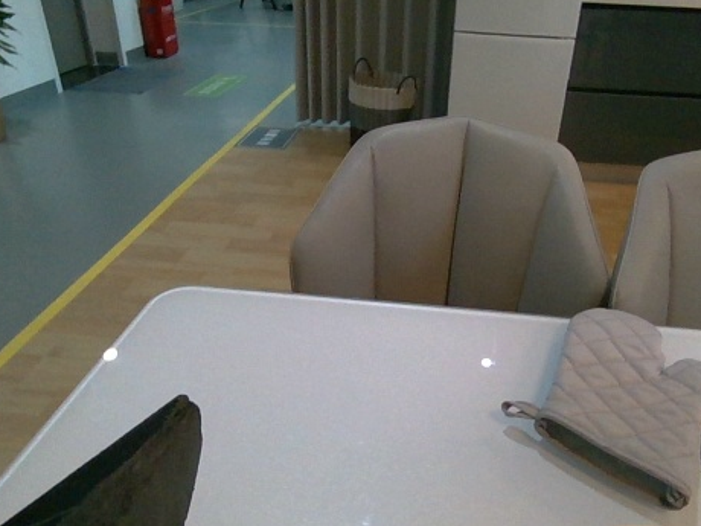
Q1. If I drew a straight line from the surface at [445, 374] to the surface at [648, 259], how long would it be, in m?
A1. 0.344 meters

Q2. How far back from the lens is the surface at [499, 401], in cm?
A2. 61.5 centimeters

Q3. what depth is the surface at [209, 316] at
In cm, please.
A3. 77.9 centimeters

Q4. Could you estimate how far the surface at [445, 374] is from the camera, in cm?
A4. 66.3 centimeters

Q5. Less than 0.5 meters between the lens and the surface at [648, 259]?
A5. No

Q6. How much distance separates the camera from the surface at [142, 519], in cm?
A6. 8.1 centimeters

